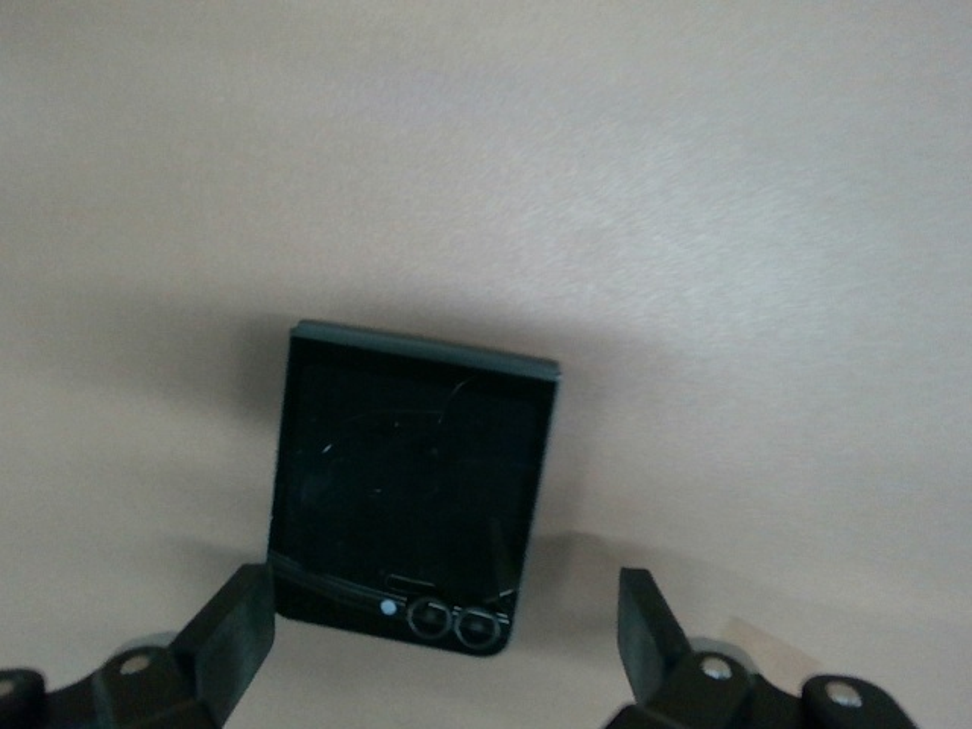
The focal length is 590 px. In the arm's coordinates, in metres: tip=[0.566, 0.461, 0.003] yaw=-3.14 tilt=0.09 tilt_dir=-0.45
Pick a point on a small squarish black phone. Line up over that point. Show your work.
Small squarish black phone: pixel (410, 486)
Going straight down, the gripper lands at: (451, 580)
Gap right in the image ≈ -0.009 m
Gap up in the image ≈ 0.028 m
Image right, in the arm's axes = (cos(yaw), sin(yaw)) = (cos(-3.14), sin(-3.14)) = (-1.000, -0.002)
Image up, in the arm's axes = (-sin(yaw), cos(yaw)) = (0.002, -1.000)
Move = gap right × image right + gap up × image up = -0.009 × (-1.000, -0.002) + 0.028 × (0.002, -1.000) = (0.009, -0.028) m
Goal = tip + move = (0.566, 0.461) + (0.009, -0.028) = (0.575, 0.433) m
Distance to move = √(0.009² + (-0.028)²) = 0.029 m
Lined up before the move (within 0.02 m)? 0.029 ≥ 0.02, so no
